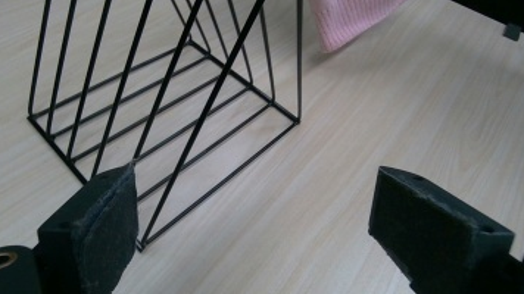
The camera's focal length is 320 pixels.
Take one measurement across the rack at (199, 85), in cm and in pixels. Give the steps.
True size ~ 24.9 cm
Opposite edges: (28, 119), (299, 119)
Size in the image = 299 - 28 = 271 px
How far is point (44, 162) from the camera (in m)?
0.257
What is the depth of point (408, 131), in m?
0.338
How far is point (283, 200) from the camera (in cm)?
26.8
